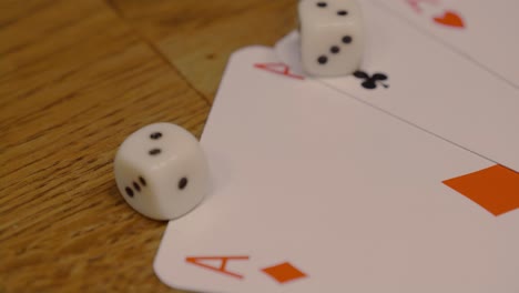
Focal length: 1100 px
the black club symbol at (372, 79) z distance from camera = 28cm.
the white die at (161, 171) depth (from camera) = 24cm.
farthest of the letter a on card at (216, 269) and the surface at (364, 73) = The surface at (364, 73).
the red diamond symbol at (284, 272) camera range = 23cm.
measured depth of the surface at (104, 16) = 30cm.
